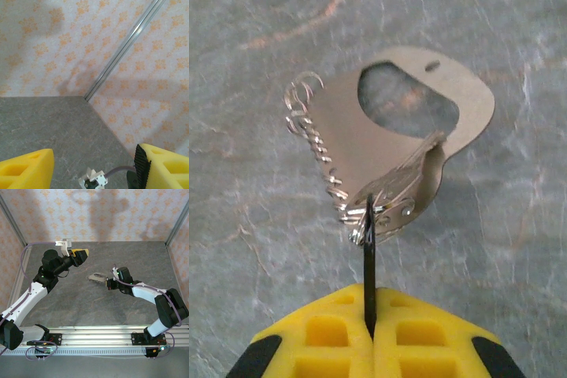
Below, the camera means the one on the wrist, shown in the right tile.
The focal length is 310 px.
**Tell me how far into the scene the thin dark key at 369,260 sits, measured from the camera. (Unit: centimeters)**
7.2 cm

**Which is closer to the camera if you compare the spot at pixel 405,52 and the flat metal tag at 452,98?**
the flat metal tag at 452,98

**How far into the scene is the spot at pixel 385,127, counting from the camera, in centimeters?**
18.7 cm

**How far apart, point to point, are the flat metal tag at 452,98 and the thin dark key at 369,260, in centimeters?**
11.7 cm

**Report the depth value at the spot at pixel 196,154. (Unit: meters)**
0.265 m

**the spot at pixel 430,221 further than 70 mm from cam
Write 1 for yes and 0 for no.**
1

